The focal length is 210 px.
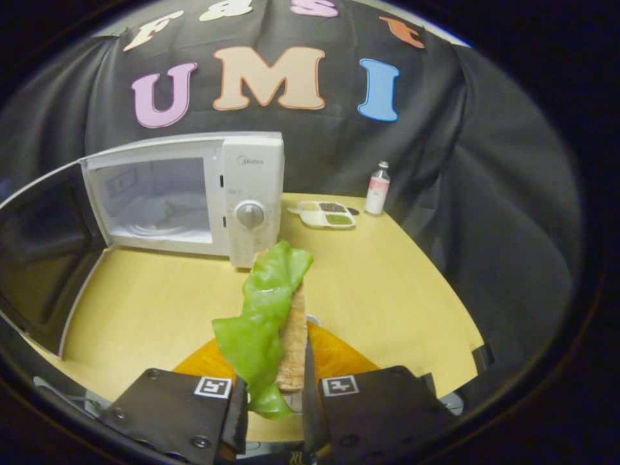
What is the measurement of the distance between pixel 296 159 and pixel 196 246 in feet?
1.522

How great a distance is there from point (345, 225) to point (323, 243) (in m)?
0.112

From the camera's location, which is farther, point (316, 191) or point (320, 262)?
point (316, 191)

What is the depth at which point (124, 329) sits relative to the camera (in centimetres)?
18.0

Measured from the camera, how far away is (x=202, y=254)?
14.83 inches

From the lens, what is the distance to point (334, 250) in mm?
458

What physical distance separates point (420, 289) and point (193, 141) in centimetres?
50.8

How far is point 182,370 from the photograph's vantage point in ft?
0.206

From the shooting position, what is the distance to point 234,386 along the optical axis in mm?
60

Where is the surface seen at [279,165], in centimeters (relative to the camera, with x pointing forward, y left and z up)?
(26.0, 3.8, 10.3)

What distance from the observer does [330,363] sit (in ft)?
0.277

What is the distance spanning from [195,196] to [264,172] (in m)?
0.242

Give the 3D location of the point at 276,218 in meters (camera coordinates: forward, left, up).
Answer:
(0.322, 0.052, 0.025)

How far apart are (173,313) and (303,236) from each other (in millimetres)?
342

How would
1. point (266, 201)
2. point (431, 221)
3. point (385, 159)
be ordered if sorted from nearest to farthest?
point (266, 201), point (385, 159), point (431, 221)

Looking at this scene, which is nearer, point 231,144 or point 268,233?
point 231,144

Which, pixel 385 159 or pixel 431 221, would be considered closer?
pixel 385 159

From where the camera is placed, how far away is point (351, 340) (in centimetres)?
25.8

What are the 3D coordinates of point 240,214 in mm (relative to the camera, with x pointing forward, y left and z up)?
(290, 102, 31)

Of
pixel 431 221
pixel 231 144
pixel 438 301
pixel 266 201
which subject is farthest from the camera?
pixel 431 221

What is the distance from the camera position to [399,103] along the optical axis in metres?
0.548

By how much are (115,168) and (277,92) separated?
516 millimetres

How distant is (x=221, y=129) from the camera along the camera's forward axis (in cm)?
54.1
